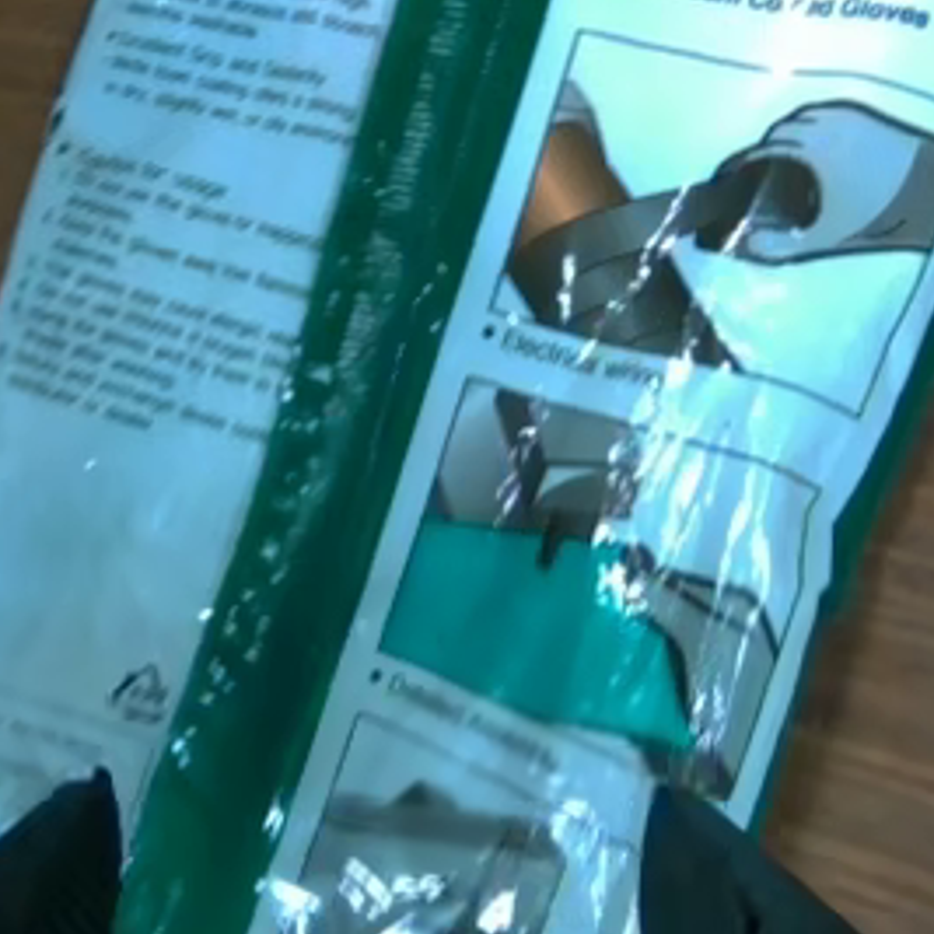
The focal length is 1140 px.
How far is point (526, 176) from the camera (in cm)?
14.9
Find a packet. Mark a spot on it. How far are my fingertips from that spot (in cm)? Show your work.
Where the fingertips would meet: at (374, 837), depth: about 9.5 cm
Packet: at (571, 75), depth: about 14.8 cm
Forward = object depth - fingertip depth = 14.8 - 9.5 = 5.3 cm
Right of the fingertips: about 2.6 cm
Down from the fingertips: about -8.0 cm
Total distance = sqrt(forward^2 + right^2 + down^2) = sqrt(5.3^2 + 2.6^2 + (-8.0)^2) = 9.9 cm
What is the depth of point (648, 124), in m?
0.144
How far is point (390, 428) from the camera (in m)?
0.154
